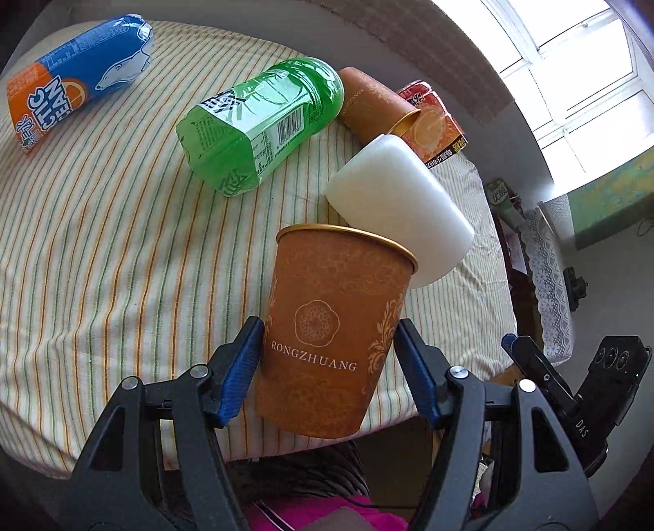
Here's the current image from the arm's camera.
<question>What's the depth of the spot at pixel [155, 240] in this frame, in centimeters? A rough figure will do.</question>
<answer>11</answer>
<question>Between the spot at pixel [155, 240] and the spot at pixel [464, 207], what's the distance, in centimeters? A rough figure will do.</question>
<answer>38</answer>
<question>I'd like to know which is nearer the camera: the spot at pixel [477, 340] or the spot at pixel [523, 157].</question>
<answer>spot at pixel [477, 340]</answer>
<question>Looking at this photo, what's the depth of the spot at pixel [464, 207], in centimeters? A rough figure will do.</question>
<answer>33</answer>
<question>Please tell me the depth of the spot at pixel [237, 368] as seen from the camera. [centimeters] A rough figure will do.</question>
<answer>8</answer>
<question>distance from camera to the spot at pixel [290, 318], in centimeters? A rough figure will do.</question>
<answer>9</answer>
